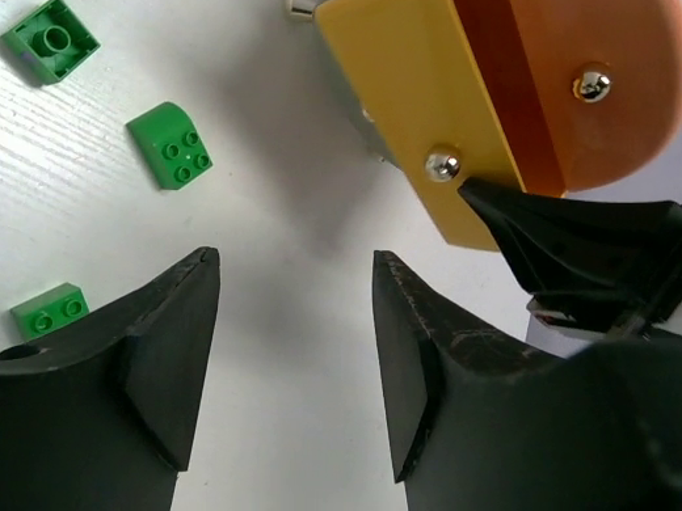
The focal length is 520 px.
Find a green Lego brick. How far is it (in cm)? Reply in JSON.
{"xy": [50, 39], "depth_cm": 26.8}
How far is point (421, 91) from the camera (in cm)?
28.1
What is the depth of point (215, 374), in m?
0.370
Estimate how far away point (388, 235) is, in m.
0.516
